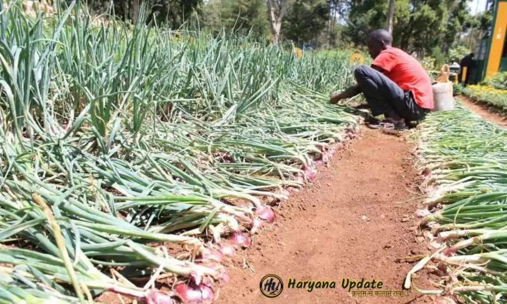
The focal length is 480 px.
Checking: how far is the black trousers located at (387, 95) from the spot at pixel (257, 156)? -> 5.0 feet
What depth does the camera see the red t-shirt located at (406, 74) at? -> 11.2 feet
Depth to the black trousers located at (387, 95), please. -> 11.1 feet
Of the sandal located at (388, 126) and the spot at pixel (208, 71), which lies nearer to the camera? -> the spot at pixel (208, 71)
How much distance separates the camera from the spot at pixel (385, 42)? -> 11.4 feet
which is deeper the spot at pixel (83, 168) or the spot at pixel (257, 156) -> the spot at pixel (257, 156)
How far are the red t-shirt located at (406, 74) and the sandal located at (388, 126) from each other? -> 1.3 feet
